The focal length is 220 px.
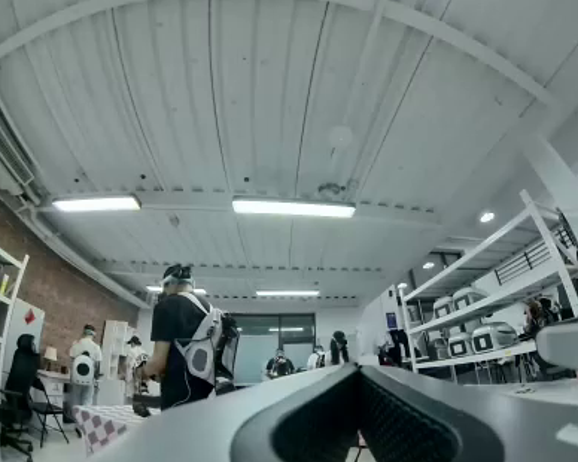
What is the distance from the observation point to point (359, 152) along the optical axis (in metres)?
2.048

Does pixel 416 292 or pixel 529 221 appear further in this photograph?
pixel 416 292

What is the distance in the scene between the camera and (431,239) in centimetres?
291.1

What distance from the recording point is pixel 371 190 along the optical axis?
2438mm

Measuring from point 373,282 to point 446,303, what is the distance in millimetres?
2767

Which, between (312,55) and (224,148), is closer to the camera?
(312,55)

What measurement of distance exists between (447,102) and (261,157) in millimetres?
1757

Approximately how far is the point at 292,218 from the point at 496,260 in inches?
95.23

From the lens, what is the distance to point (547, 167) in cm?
107.4

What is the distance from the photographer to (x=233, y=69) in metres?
1.528

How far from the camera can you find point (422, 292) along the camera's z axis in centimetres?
223.0

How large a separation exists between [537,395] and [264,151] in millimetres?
3051

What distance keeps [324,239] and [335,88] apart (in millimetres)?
2152

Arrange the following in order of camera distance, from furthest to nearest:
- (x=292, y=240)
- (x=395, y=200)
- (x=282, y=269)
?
(x=282, y=269), (x=292, y=240), (x=395, y=200)

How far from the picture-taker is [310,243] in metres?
3.444

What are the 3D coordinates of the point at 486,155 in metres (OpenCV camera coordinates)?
(2.059, -0.902, 1.777)

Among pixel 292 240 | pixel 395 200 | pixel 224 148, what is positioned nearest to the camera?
pixel 224 148

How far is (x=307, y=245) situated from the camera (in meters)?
3.494

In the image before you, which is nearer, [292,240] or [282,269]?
[292,240]

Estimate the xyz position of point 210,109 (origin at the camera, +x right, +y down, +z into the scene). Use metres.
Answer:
(-0.678, -0.995, 1.808)

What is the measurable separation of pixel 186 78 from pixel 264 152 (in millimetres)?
916

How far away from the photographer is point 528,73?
3.009 feet

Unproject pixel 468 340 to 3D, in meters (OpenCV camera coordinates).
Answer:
(1.659, 1.050, 1.516)
